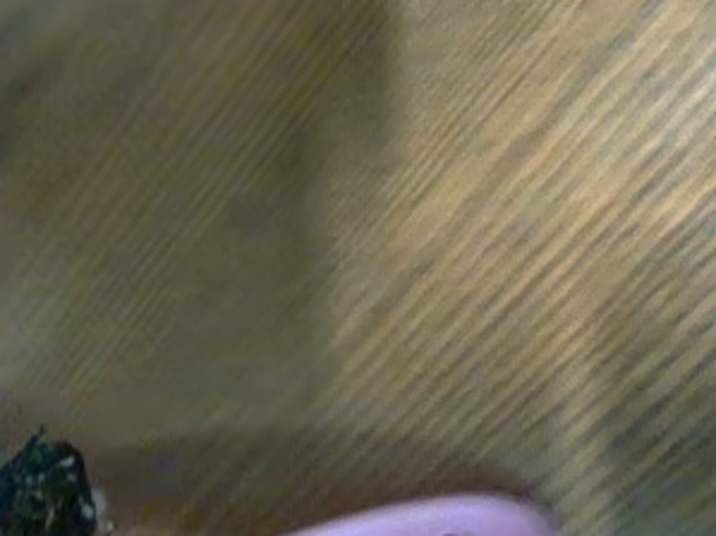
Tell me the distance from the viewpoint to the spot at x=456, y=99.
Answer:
The camera is 4.5 in from the spot at x=456, y=99.
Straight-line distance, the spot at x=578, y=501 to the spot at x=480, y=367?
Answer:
That's roughly 1.0 in.
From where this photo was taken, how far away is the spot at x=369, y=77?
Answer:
About 4.7 in from the camera.
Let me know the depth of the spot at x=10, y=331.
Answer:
The camera is 6.2 in from the spot at x=10, y=331.
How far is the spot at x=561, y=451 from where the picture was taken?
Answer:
Close to 4.5 in.
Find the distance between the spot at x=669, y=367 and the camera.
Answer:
I'd estimate 4.1 in.
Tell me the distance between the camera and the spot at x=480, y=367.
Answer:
The camera is 4.6 in from the spot at x=480, y=367.
